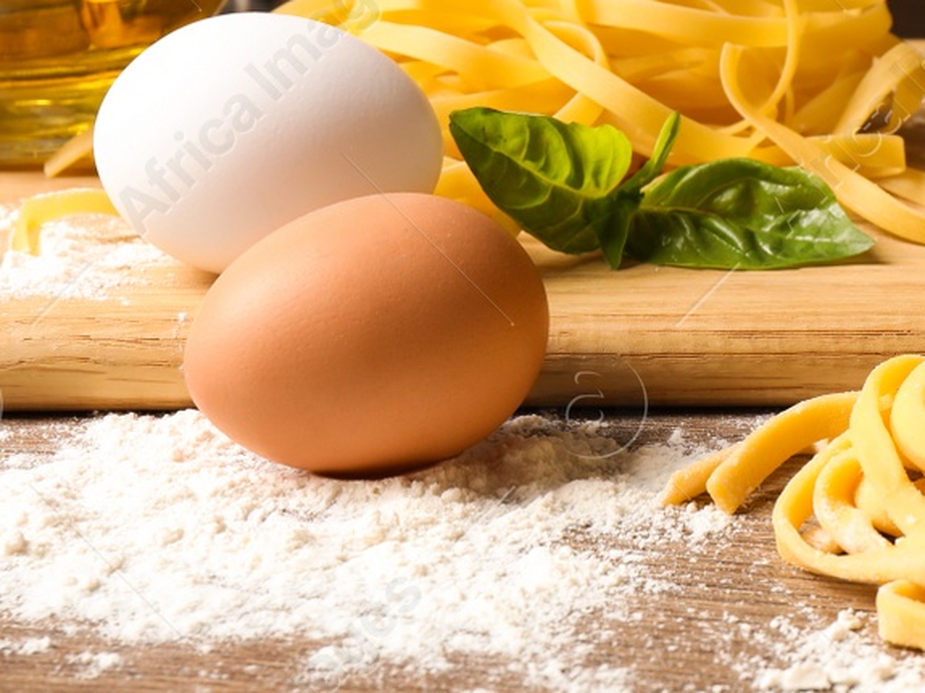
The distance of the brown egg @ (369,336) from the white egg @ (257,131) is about 68 millimeters.
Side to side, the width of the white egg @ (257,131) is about 37 millimeters.
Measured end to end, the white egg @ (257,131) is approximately 57 millimeters.
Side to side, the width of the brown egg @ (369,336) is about 42 millimeters.
